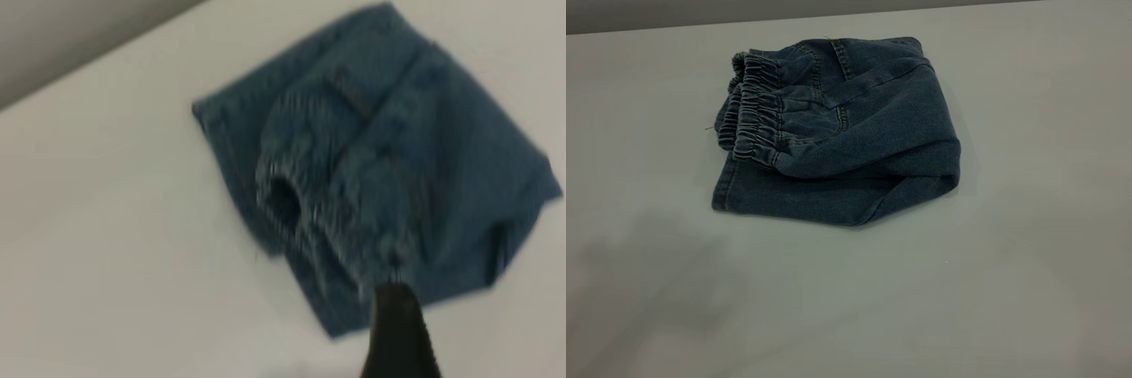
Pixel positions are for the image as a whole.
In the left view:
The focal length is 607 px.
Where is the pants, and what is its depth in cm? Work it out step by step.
Position in the image: (379, 154)
Edge pixels: (306, 37), (457, 296)
Size in pixels = √((457 − 306)² + (296 − 37)²) = 300 px
Real size ≈ 30.8 cm
Depth = focal length × real size / size in pixels = 607 × 30.8 / 300 = 62.3 cm
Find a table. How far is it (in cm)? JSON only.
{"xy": [90, 275], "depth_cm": 59.1}
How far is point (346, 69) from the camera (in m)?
0.618
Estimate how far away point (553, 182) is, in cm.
56.6
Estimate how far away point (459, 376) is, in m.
0.565
